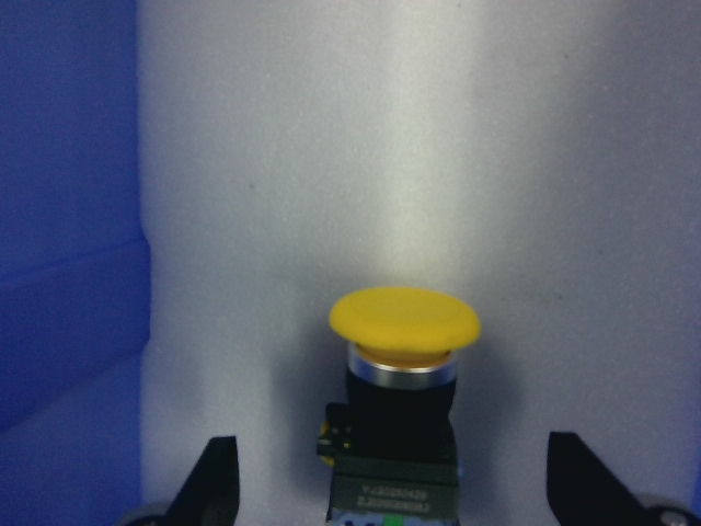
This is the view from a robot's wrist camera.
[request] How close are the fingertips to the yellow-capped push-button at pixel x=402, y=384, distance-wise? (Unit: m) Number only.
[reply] 0.043
